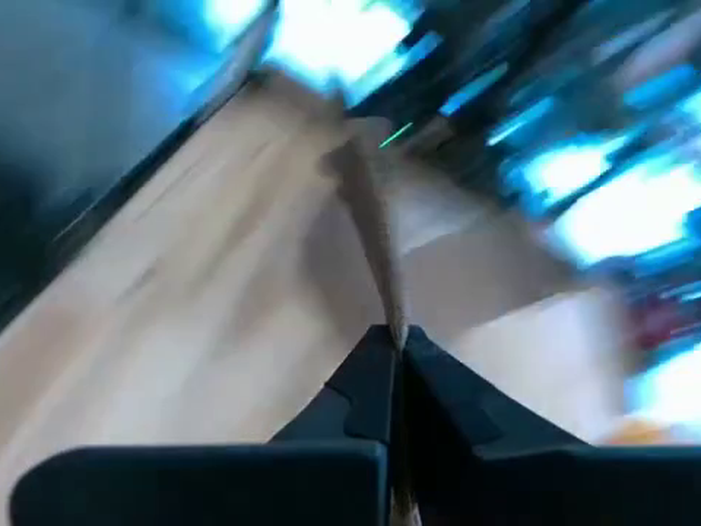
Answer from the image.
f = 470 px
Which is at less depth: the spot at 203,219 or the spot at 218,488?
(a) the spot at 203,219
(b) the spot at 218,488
b
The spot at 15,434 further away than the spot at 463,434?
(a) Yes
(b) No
a
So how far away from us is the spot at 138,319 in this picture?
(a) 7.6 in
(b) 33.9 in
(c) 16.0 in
c
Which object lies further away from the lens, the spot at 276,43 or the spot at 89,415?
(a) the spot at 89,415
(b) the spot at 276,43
b
